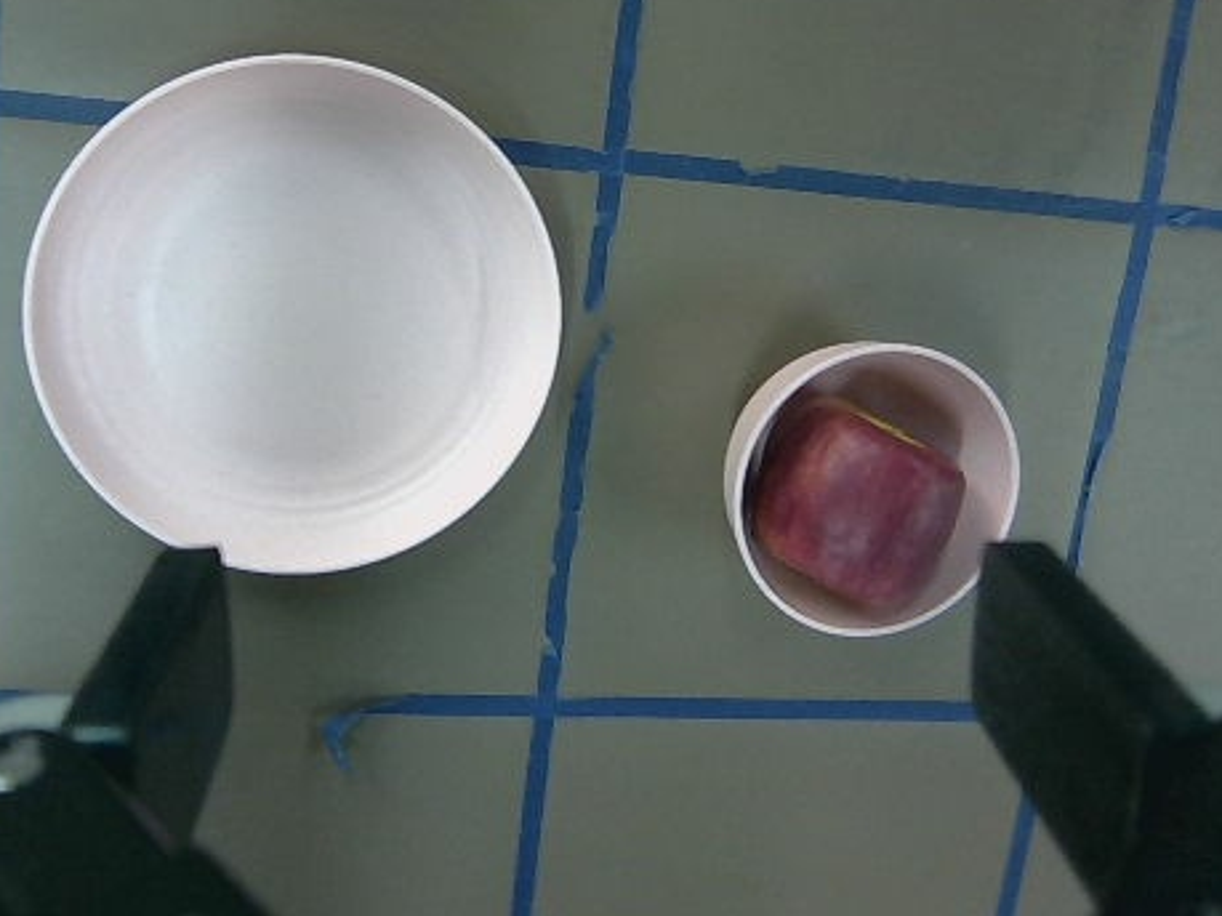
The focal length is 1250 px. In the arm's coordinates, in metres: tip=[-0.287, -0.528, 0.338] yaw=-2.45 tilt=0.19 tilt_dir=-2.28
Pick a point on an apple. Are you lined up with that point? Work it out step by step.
Apple: pixel (855, 504)
Spot straight below the gripper: (395, 229)
Offset right in the image: about 0.171 m
Offset up in the image: about -0.107 m
Image right, in the arm's axes = (cos(yaw), sin(yaw)) = (cos(-2.45), sin(-2.45)) = (-0.770, -0.638)
Image up, in the arm's axes = (-sin(yaw), cos(yaw)) = (0.638, -0.770)
Move = offset right * image right + offset up * image up = 0.171 * (-0.770, -0.638) + (-0.107) * (0.638, -0.770) = (-0.200, -0.027) m
Goal = tip + move = (-0.287, -0.528) + (-0.200, -0.027) = (-0.487, -0.555) m
Distance to move = sqrt((-0.200)^2 + (-0.027)^2) = 0.202 m
Lined up (within 0.02 m)? 0.202 >= 0.02, so no
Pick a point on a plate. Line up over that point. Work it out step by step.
Plate: pixel (294, 312)
Spot straight below the gripper: (395, 229)
Offset right in the image: about -0.040 m
Offset up in the image: about -0.031 m
Image right, in the arm's axes = (cos(yaw), sin(yaw)) = (cos(-2.45), sin(-2.45)) = (-0.770, -0.638)
Image up, in the arm's axes = (-sin(yaw), cos(yaw)) = (0.638, -0.770)
Move = offset right * image right + offset up * image up = -0.040 * (-0.770, -0.638) + (-0.031) * (0.638, -0.770) = (0.011, 0.049) m
Goal = tip + move = (-0.287, -0.528) + (0.011, 0.049) = (-0.276, -0.479) m
Distance to move = sqrt(0.011^2 + 0.049^2) = 0.050 m
Lined up before moving (within 0.02 m)? 0.050 >= 0.02, so no
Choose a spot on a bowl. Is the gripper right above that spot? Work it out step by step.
Bowl: pixel (917, 387)
Spot straight below the gripper: (395, 229)
Offset right in the image: about 0.213 m
Offset up in the image: about -0.072 m
Image right, in the arm's axes = (cos(yaw), sin(yaw)) = (cos(-2.45), sin(-2.45)) = (-0.770, -0.638)
Image up, in the arm's axes = (-sin(yaw), cos(yaw)) = (0.638, -0.770)
Move = offset right * image right + offset up * image up = 0.213 * (-0.770, -0.638) + (-0.072) * (0.638, -0.770) = (-0.210, -0.080) m
Goal = tip + move = (-0.287, -0.528) + (-0.210, -0.080) = (-0.497, -0.608) m
Distance to move = sqrt((-0.210)^2 + (-0.080)^2) = 0.225 m
Lined up (within 0.02 m)? 0.225 >= 0.02, so no
